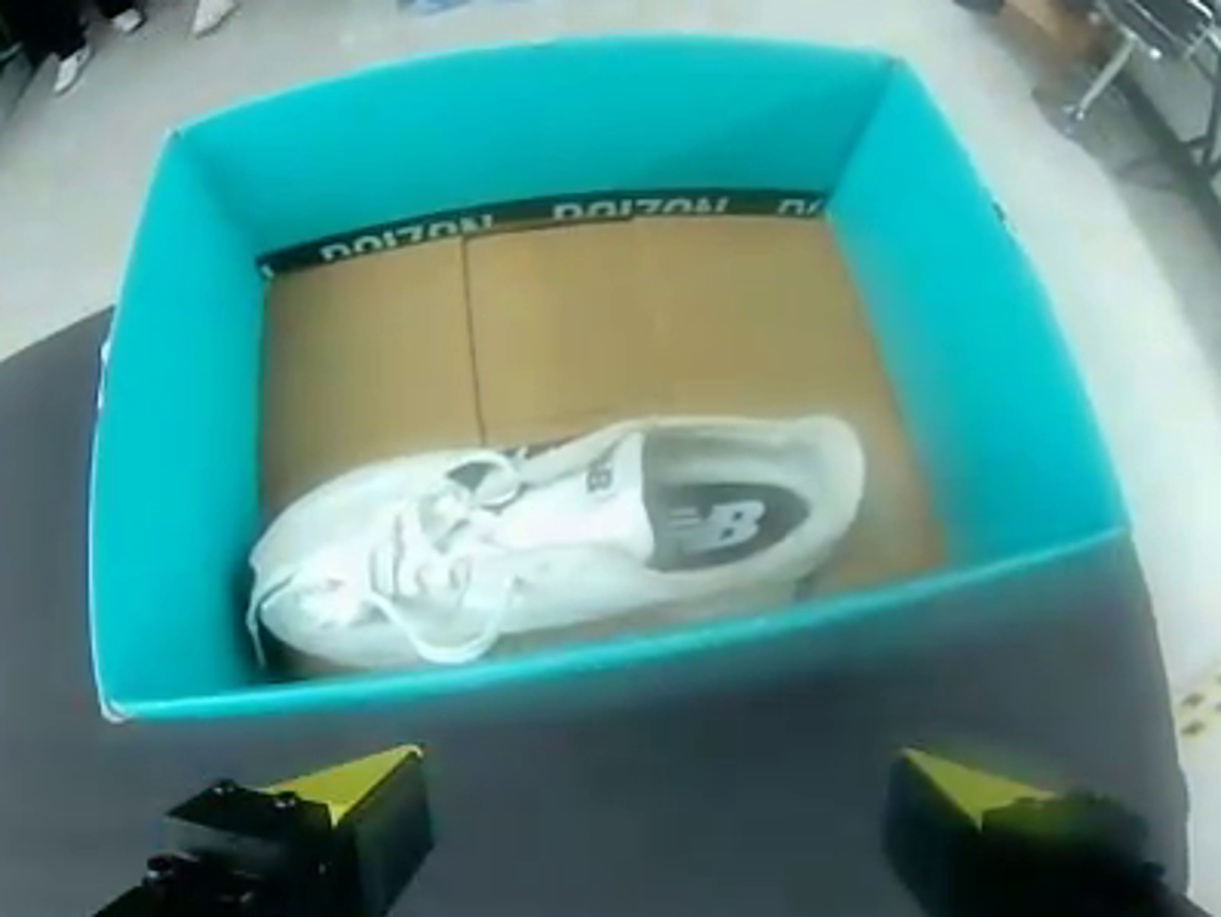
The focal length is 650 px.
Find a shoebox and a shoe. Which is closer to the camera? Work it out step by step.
Shoebox: pixel (630, 657), depth ≈ 18.7 cm
Shoe: pixel (550, 535), depth ≈ 24.1 cm
Comparison: 18.7 < 24.1
Closer: shoebox
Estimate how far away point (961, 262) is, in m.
0.296
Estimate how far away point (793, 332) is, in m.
0.393
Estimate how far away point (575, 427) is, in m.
0.362
